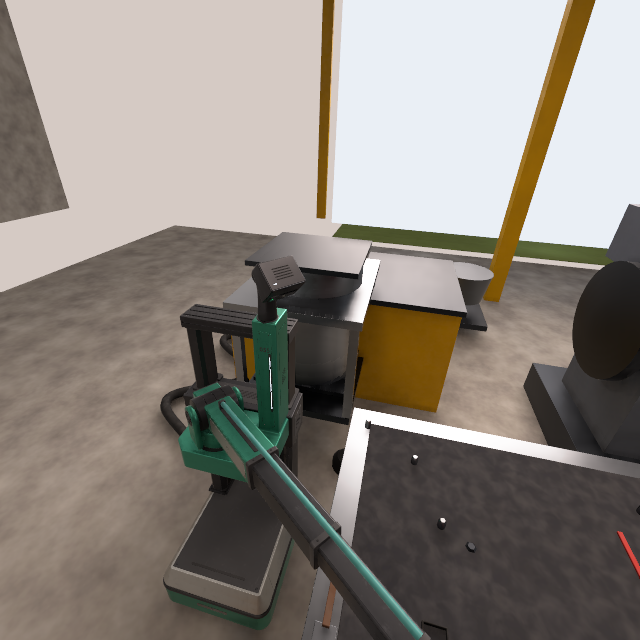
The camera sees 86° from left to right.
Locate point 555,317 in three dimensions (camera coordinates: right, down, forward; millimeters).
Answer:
(2826, -30, 4122)

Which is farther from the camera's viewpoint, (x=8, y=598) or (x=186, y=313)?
(x=8, y=598)

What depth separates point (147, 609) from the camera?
1.518 meters

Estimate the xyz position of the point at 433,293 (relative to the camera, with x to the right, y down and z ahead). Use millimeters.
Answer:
(804, -188, 2432)

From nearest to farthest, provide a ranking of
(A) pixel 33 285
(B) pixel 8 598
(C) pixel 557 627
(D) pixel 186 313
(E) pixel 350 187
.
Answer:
(C) pixel 557 627 → (D) pixel 186 313 → (B) pixel 8 598 → (A) pixel 33 285 → (E) pixel 350 187

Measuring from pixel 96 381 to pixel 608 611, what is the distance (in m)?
3.237

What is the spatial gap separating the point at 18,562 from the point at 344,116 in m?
6.418

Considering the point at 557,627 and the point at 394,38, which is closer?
the point at 557,627

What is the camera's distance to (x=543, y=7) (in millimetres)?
4599

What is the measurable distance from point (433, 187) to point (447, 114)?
1.082m

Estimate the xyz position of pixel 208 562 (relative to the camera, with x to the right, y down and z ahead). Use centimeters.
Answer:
(-47.5, 103.4, 146.4)

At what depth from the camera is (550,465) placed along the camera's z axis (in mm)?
1230

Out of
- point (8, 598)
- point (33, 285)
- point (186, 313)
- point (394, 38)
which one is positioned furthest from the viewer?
point (394, 38)

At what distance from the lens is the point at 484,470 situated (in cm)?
120.2

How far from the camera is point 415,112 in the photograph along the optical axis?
5487 mm

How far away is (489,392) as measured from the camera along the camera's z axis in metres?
2.879

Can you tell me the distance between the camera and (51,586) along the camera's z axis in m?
1.580

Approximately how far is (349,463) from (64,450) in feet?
6.761

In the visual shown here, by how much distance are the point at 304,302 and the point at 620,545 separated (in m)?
1.471

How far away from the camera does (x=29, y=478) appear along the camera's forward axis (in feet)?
6.720

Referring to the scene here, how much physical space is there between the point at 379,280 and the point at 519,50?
188.63 inches

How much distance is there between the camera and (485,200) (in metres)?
5.830

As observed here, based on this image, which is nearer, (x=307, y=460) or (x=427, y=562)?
(x=427, y=562)
